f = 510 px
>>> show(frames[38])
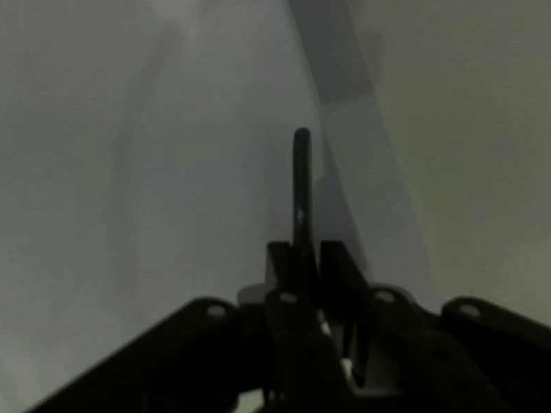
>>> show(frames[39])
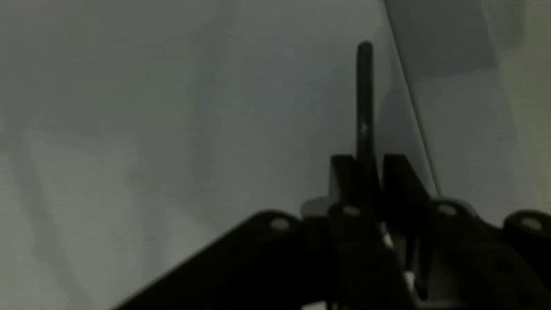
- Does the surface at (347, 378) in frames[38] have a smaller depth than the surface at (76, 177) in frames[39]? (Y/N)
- Y.
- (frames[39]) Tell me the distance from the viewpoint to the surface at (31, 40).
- Approximately 22.5 centimetres.
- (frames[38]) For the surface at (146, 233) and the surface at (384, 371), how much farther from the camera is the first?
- Approximately 9.0 centimetres.
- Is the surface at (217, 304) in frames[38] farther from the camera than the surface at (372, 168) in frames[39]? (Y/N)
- N.
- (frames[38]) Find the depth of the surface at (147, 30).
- Approximately 19.8 centimetres.
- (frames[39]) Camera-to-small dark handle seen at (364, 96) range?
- Approximately 18.2 centimetres.
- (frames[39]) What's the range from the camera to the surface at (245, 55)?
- Approximately 20.3 centimetres.
